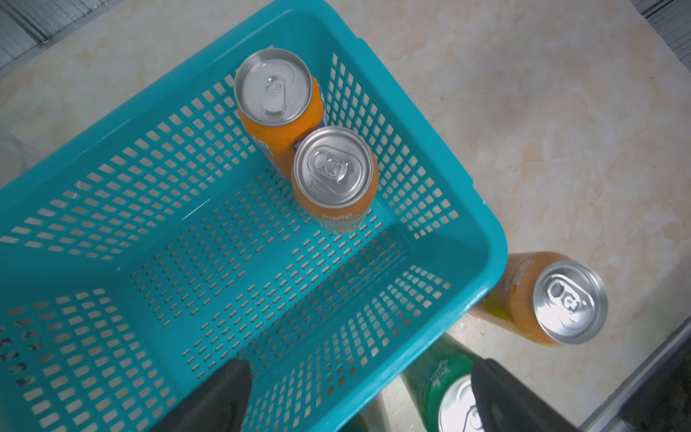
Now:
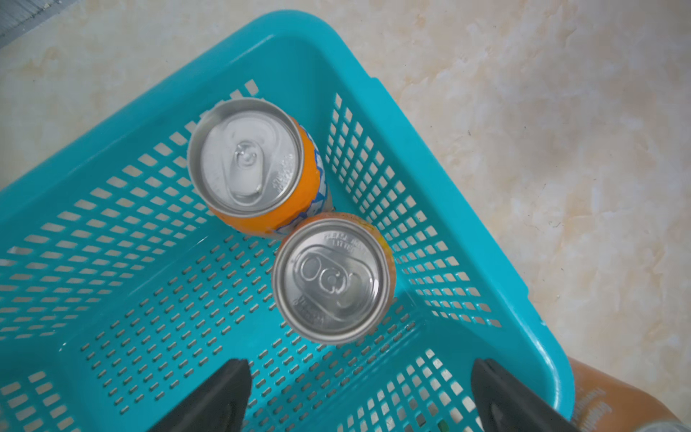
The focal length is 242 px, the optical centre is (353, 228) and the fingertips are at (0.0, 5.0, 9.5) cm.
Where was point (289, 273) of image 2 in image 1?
[304, 164]
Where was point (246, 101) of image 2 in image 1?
[275, 51]
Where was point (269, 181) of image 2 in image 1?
[288, 104]
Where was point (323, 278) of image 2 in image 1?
[328, 166]
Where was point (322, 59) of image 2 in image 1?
[323, 27]
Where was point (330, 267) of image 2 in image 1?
[332, 159]
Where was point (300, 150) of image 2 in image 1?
[310, 84]
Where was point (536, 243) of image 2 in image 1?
[499, 184]
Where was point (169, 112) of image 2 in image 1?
[216, 64]
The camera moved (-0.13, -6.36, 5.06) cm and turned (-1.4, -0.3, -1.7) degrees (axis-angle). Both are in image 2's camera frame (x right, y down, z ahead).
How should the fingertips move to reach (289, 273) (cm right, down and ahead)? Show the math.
Same point in image 1: (304, 164)
Lens distortion: small
With the camera's turn undone = (304, 164) rotated by (1.4, 0.3, 1.7) degrees = (307, 156)
Parallax in y = 156 − 273 = -117 px
Pixels from centre = 156 − 228 = -72 px
Depth = (focal length × move down − pixels from centre × move ahead) ÷ parallax = (242 × (-6.36) − (-72) × 5.06) ÷ (-117) = (-1539.12 − (-364.32)) ÷ (-117) = -1174.8 ÷ (-117) = 10.0 cm
Right of the camera = (x − centre x) × depth ÷ focal length = (289 − 353) × 10.0 ÷ 242 = -2.6 cm
Down from the camera = (y − centre y) × depth ÷ focal length = (273 − 228) × 10.0 ÷ 242 = 1.9 cm
Offset = (right, down, depth) − fingertips = (-2.6, 1.9, 10.0) − (0.0, 5.0, 9.5) = (-2.6, -3.1, 0.5) cm
Would closing now pinch that exact spot? no
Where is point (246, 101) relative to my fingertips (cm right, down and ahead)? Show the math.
Same point in image 1: (275, 51)
Lens distortion: small, but non-square pixels can throw off triangulation
Depth ≈ 10.9 cm
Right of the camera ≈ -4.9 cm
Down from the camera ≈ -5.4 cm
Offset = (right, down, depth) − fingertips = (-4.9, -5.4, 10.9) − (0.0, 5.0, 9.5) = (-4.9, -10.4, 1.4) cm
Would closing now pinch that exact spot? no
